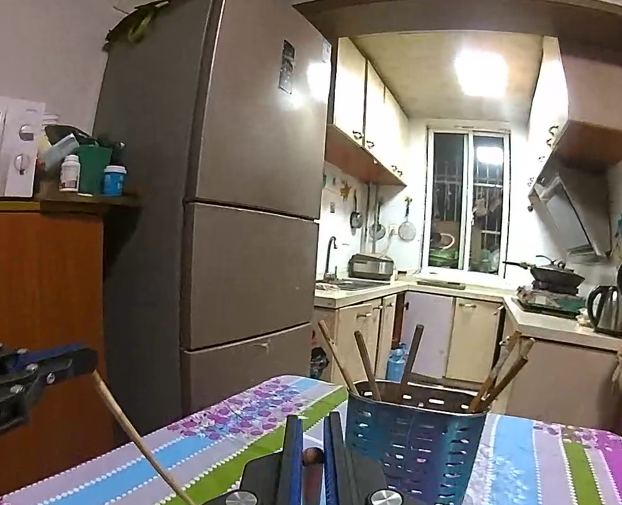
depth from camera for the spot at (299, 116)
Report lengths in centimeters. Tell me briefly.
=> The estimated depth of the spot at (299, 116) from the camera is 117.0 cm.
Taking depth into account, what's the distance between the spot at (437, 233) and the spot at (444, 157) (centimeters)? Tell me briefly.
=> distance from the spot at (437, 233) to the spot at (444, 157) is roughly 72.6 cm
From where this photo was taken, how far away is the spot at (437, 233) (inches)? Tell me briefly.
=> The estimated depth of the spot at (437, 233) from the camera is 136.7 in.
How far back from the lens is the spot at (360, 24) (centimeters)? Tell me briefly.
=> Seen from the camera, the spot at (360, 24) lies at a depth of 156.5 cm.
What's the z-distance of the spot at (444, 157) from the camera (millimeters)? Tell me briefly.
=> The camera sees the spot at (444, 157) at a depth of 3419 mm.
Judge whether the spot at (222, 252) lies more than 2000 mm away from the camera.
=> no
